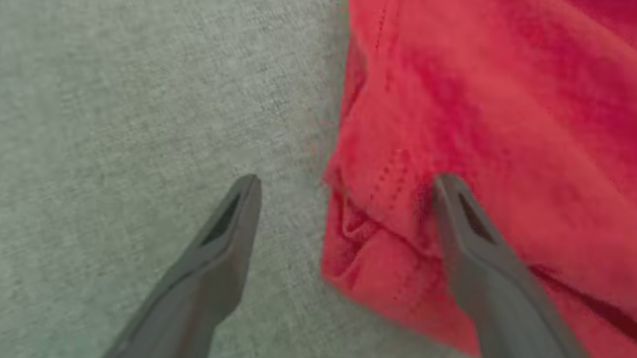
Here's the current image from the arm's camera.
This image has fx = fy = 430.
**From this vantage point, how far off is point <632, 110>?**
It's about 11.9 cm away.

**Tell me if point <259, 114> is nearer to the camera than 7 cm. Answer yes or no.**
No.

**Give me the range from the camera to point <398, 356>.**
It's roughly 10.6 cm from the lens.

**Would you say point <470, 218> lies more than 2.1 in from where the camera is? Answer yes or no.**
Yes.

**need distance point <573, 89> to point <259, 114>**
That's roughly 9.6 cm.

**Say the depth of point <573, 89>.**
Estimated at 12.5 cm.

